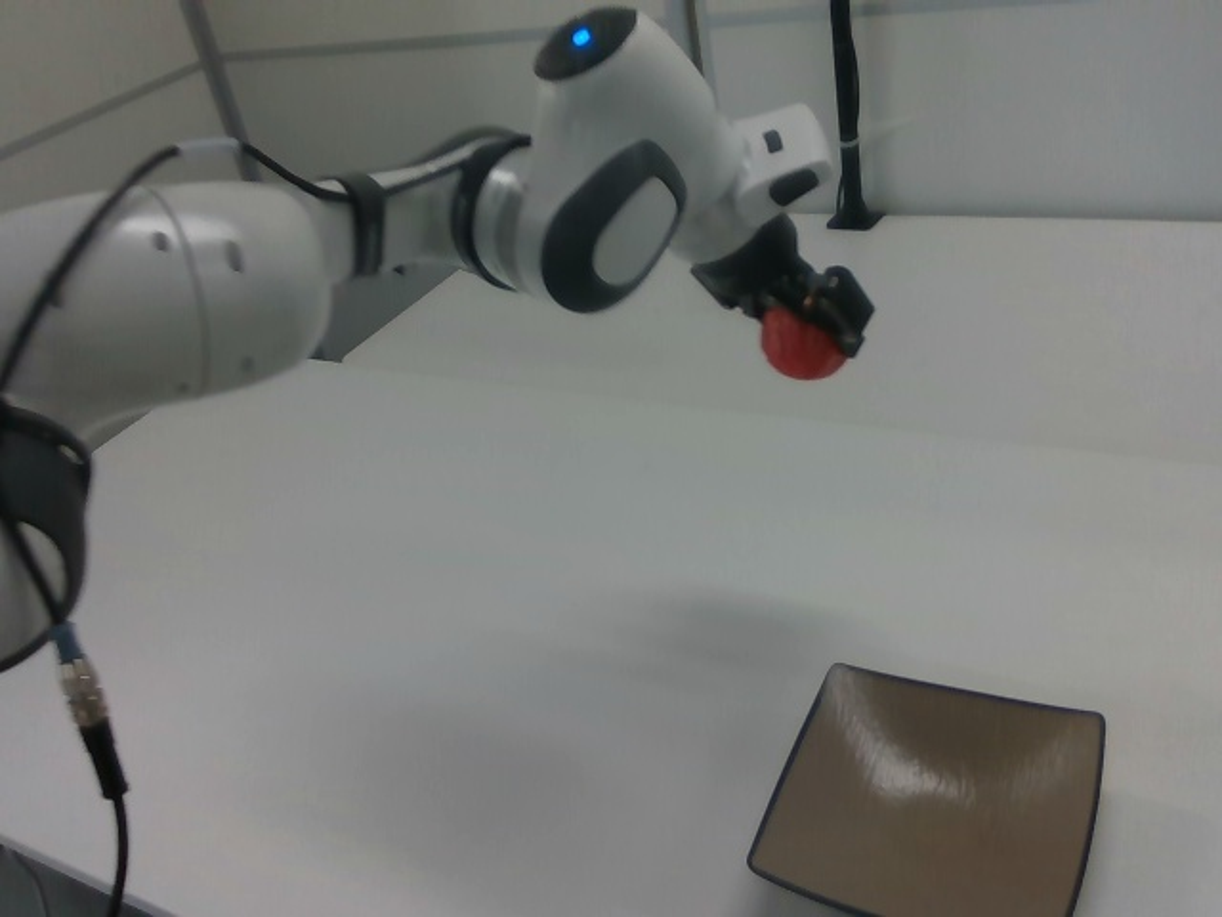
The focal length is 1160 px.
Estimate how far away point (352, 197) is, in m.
0.71
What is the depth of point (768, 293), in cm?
86.9
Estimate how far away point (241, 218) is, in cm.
56.1
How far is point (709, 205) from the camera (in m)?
0.76
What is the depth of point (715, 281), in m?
0.84
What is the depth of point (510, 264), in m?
0.73
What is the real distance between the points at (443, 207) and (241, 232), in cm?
21.9
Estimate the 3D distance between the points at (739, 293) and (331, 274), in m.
0.34
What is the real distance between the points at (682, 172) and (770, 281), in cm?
13.4
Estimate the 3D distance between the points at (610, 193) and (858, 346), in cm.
29.8
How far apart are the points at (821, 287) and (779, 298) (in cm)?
3.8
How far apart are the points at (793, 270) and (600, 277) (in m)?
0.20
